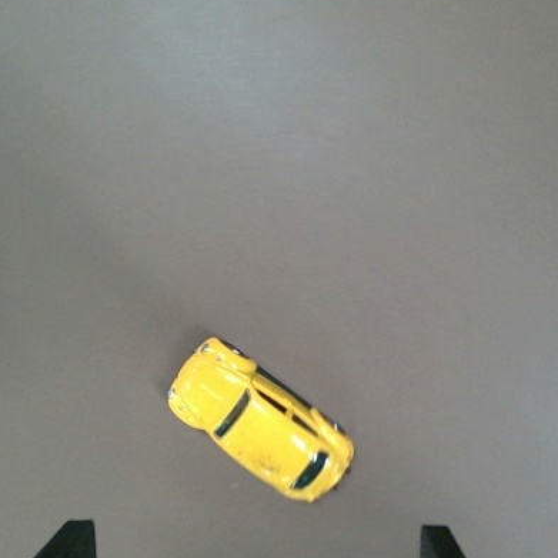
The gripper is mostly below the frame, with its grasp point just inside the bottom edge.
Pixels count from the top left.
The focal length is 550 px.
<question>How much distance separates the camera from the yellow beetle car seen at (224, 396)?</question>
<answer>About 28.3 cm from the camera.</answer>
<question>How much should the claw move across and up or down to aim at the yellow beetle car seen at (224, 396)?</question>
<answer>Just 2.6 cm left and 1.4 cm up.</answer>
